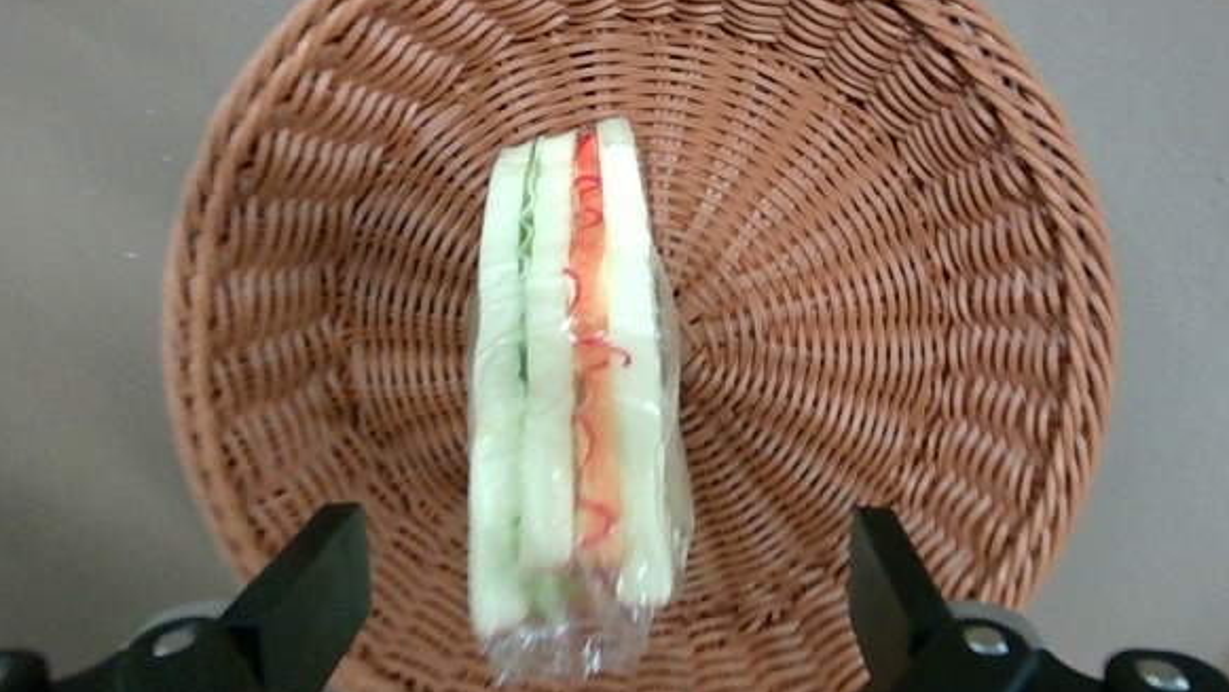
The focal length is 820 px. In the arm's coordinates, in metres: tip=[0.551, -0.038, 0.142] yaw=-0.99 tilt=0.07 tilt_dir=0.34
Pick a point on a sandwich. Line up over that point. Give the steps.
Sandwich: at (570, 396)
Where the gripper would land: (622, 462)
Error right in the picture ~ -0.013 m
Error up in the picture ~ 0.013 m
Picture right, in the arm's axes = (cos(yaw), sin(yaw)) = (cos(-0.99), sin(-0.99)) = (0.549, -0.836)
Picture up, in the arm's axes = (-sin(yaw), cos(yaw)) = (0.836, 0.549)
Move = error right * picture right + error up * picture up = -0.013 * (0.549, -0.836) + 0.013 * (0.836, 0.549) = (0.004, 0.018) m
Target = tip + move = (0.551, -0.038) + (0.004, 0.018) = (0.555, -0.020) m
Distance to move = sqrt(0.004**2 + 0.018**2) = 0.018 m
Lined up before the move (within 0.02 m)? 0.018 < 0.02, so yes
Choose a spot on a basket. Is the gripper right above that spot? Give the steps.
Basket: at (883, 244)
Where the gripper would land: (622, 462)
Error right in the picture ~ 0.089 m
Error up in the picture ~ 0.042 m
Picture right, in the arm's axes = (cos(yaw), sin(yaw)) = (cos(-0.99), sin(-0.99)) = (0.549, -0.836)
Picture up, in the arm's axes = (-sin(yaw), cos(yaw)) = (0.836, 0.549)
Move = error right * picture right + error up * picture up = 0.089 * (0.549, -0.836) + 0.042 * (0.836, 0.549) = (0.084, -0.051) m
Target = tip + move = (0.551, -0.038) + (0.084, -0.051) = (0.635, -0.089) m
Distance to move = sqrt(0.084**2 + (-0.051)**2) = 0.098 m
Lined up (within 0.02 m)? 0.098 >= 0.02, so no
